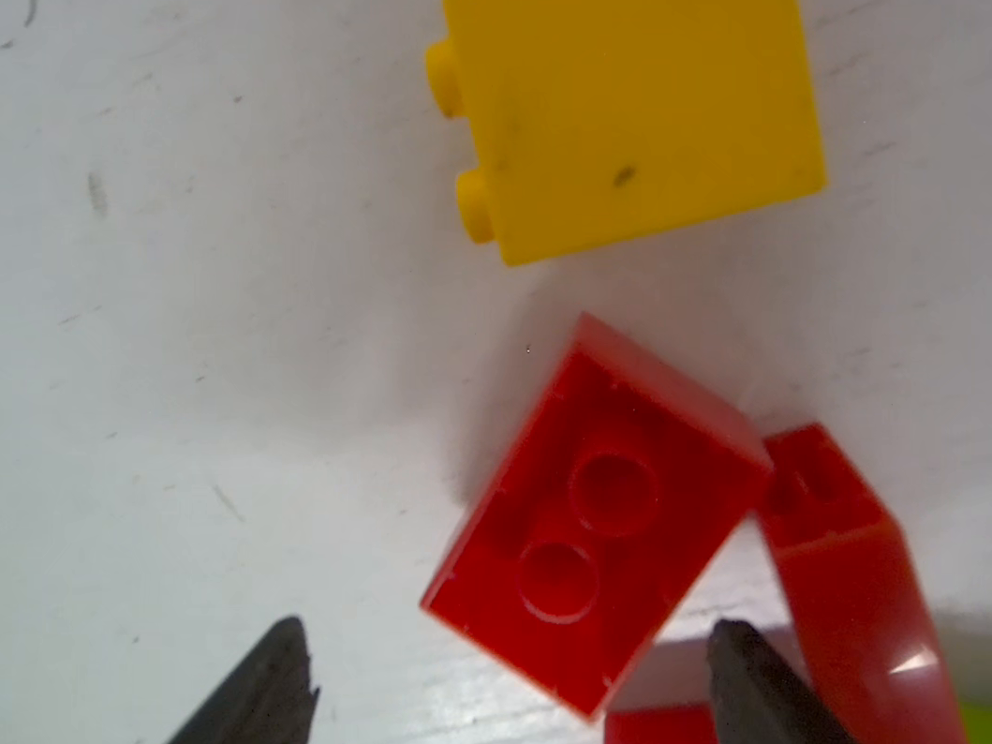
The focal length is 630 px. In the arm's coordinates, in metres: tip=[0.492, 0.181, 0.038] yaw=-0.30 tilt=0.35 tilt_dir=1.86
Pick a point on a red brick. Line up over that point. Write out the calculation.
Red brick: pixel (597, 513)
Where the gripper would land: (499, 630)
Offset right in the picture ≈ 0.014 m
Offset up in the picture ≈ 0.019 m
Picture right, in the arm's axes = (cos(yaw), sin(yaw)) = (cos(-0.30), sin(-0.30)) = (0.955, -0.296)
Picture up, in the arm's axes = (-sin(yaw), cos(yaw)) = (0.296, 0.955)
Move = offset right × picture right + offset up × picture up = 0.014 × (0.955, -0.296) + 0.019 × (0.296, 0.955) = (0.019, 0.014) m
Target = tip + move = (0.492, 0.181) + (0.019, 0.014) = (0.511, 0.195) m
Length of the move = √(0.019² + 0.014²) = 0.024 m
Already lined up (within 0.02 m)? 0.024 ≥ 0.02, so no
